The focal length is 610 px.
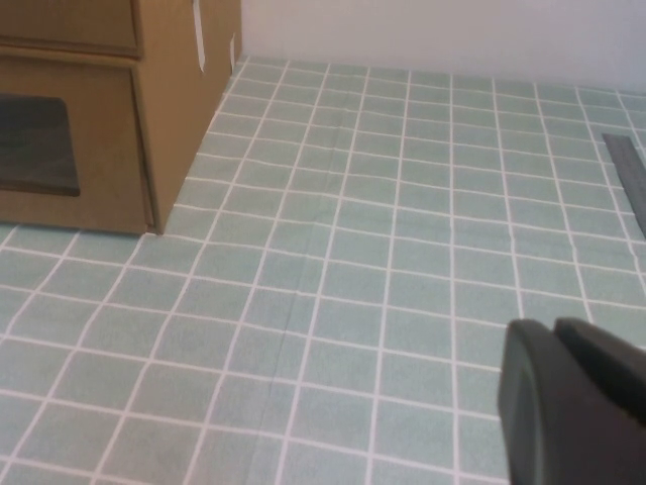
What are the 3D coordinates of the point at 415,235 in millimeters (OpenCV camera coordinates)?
(81, -11, 493)

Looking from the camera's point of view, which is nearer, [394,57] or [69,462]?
[69,462]

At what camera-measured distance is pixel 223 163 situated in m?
0.558

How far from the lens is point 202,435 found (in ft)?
1.132

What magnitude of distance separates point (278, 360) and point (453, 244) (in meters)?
0.183

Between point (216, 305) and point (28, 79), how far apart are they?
18.9cm

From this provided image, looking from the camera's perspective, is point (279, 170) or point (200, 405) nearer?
point (200, 405)

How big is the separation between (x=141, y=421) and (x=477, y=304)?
24.0 centimetres

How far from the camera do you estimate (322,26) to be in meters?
0.721

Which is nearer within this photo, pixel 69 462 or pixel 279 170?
pixel 69 462

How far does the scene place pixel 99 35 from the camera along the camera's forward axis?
372 mm

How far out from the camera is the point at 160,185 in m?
0.459

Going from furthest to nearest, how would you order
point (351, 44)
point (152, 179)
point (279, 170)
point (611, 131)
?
point (351, 44), point (611, 131), point (279, 170), point (152, 179)

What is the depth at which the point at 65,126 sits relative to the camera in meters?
0.438

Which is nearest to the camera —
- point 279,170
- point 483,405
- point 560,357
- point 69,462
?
point 560,357

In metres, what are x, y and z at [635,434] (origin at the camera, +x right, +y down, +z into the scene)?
(0.032, 0.018, 0.061)

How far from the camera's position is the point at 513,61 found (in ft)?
2.366

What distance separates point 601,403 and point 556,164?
56.1 centimetres

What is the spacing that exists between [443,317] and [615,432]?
0.370 meters

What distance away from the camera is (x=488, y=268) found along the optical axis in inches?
18.46

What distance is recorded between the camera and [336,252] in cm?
47.2

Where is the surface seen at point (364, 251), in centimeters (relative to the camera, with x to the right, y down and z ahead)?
(3.9, 0.1, 47.5)

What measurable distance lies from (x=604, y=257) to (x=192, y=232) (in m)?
0.326
